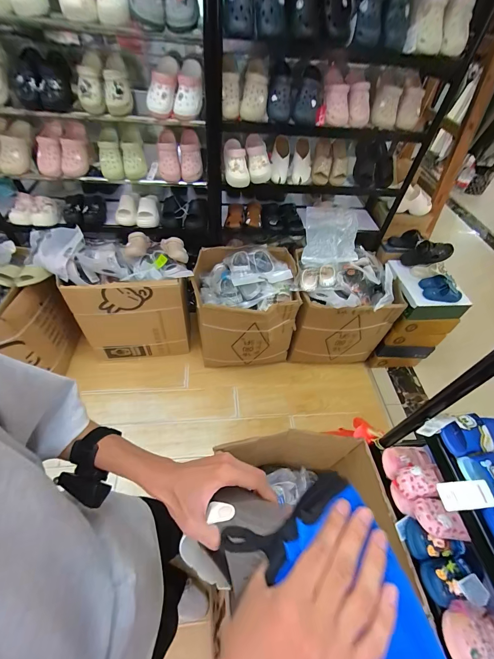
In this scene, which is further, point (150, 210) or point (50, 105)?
point (150, 210)

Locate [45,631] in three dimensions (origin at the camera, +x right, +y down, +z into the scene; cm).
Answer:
(-17.2, 25.8, 24.0)

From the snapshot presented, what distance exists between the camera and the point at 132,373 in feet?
5.916

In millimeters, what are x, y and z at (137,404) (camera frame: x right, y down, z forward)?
(-655, 447, 1680)

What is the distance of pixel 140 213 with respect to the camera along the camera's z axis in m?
1.524

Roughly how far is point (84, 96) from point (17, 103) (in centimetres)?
35.6

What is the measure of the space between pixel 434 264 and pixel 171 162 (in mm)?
1535

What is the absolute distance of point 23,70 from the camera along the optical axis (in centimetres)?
110.4

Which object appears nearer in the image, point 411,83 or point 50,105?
point 50,105

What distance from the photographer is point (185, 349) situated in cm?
183.8

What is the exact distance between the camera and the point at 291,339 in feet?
5.544

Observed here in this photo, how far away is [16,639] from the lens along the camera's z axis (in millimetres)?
215

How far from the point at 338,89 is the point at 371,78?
0.195 metres

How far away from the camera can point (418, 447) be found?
885 mm

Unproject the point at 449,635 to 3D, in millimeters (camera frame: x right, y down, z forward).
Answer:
(442, 668, 612)

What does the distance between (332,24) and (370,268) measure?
1.038 metres

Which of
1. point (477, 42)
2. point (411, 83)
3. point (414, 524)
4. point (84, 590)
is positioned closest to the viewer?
point (84, 590)

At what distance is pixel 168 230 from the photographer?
63.35 inches

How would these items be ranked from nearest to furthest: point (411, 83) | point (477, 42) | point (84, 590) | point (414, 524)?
1. point (84, 590)
2. point (414, 524)
3. point (477, 42)
4. point (411, 83)

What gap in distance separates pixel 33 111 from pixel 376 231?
1.819 meters

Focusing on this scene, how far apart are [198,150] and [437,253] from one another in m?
1.387

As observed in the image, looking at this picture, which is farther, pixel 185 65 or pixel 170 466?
pixel 185 65

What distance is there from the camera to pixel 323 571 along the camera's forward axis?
21.9cm
